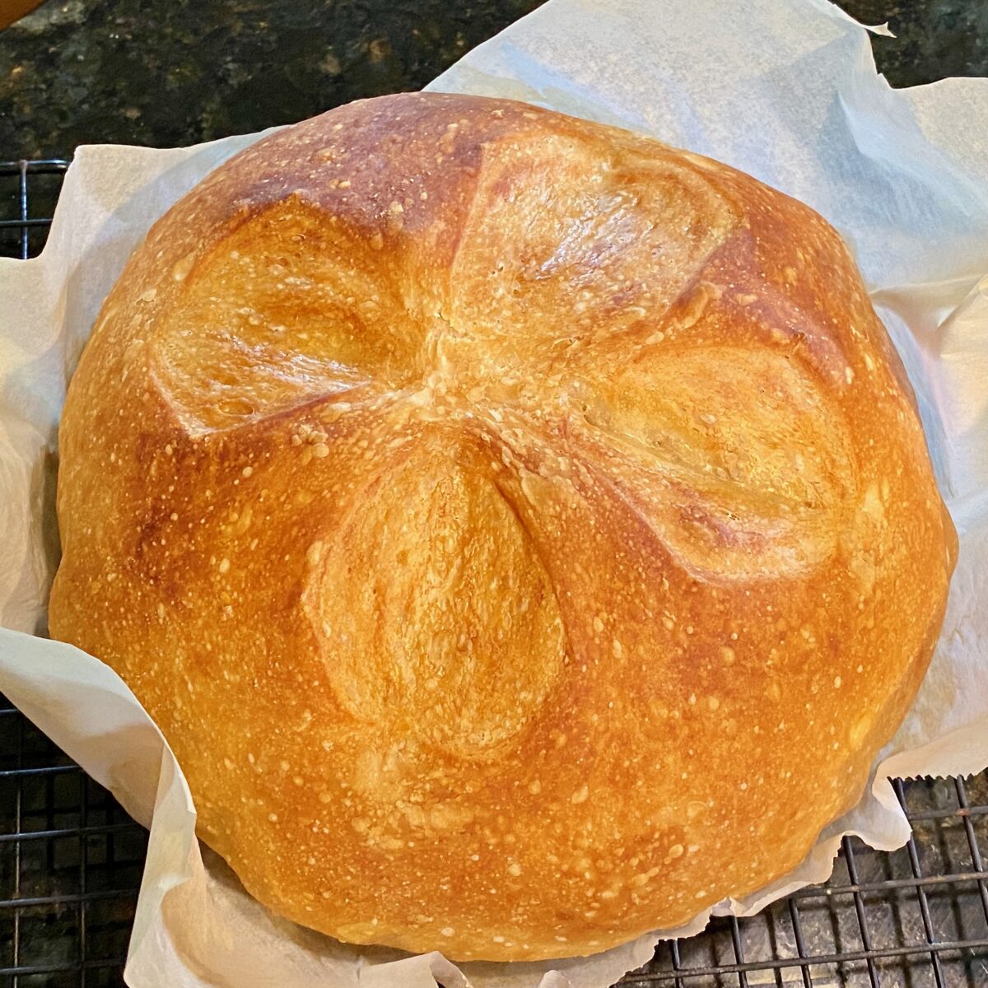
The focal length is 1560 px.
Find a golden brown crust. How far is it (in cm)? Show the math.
Position in the image: (500, 524)
Edge pixels: (127, 275), (866, 772)
Apparent span = √((866 − 127)² + (772 − 275)²) = 891 px
Real span ≈ 22.5 cm
Distance = focal length × real span / apparent span = 1560 × 22.5 / 891 = 39.4 cm
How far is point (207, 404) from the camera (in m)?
0.40
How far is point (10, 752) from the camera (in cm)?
45.2
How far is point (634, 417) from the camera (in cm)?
40.0
